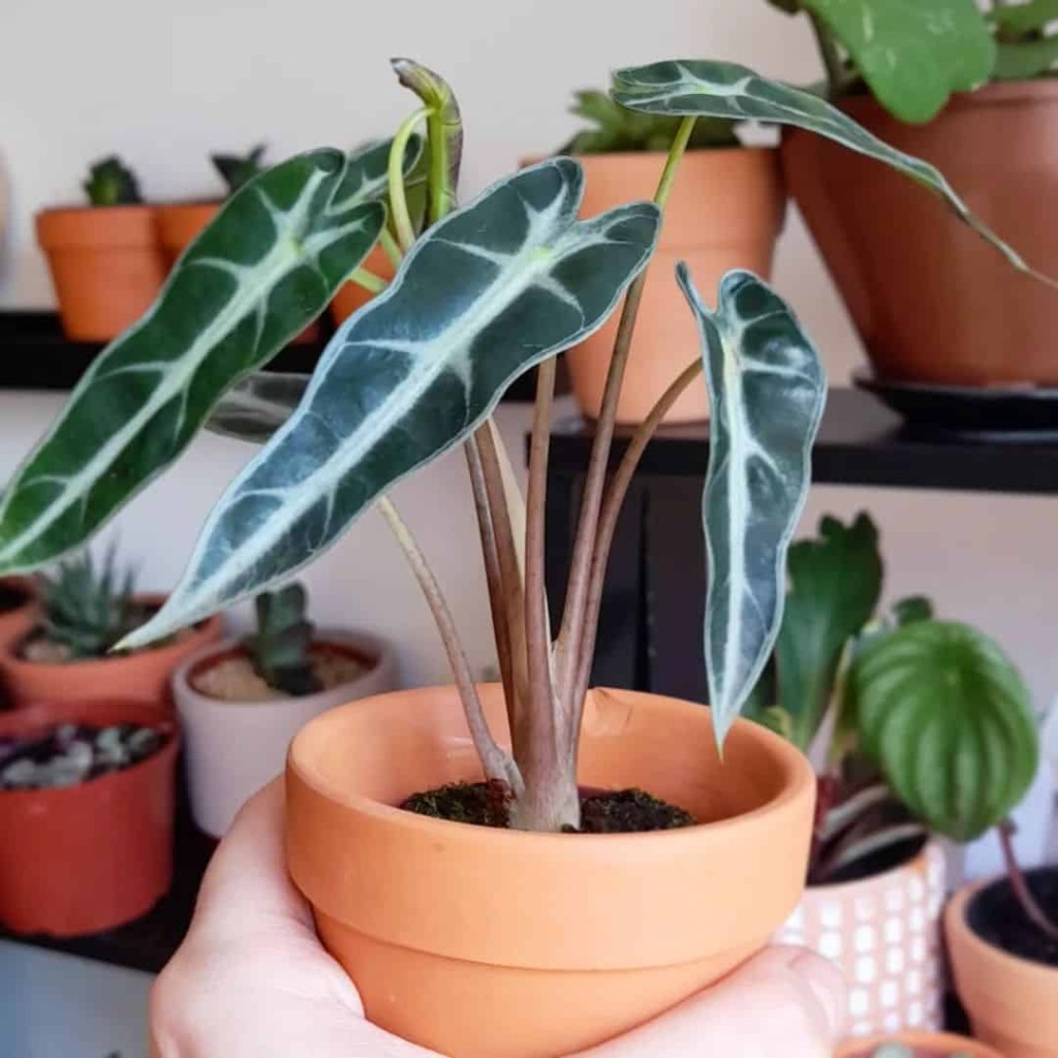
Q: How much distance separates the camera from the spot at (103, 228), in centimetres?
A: About 80.7 cm.
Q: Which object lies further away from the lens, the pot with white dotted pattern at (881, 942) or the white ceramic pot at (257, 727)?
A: The white ceramic pot.
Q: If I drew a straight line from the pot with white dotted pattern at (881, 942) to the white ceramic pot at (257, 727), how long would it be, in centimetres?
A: About 28.3 cm.
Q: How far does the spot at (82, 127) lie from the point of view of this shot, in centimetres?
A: About 89.5 cm.
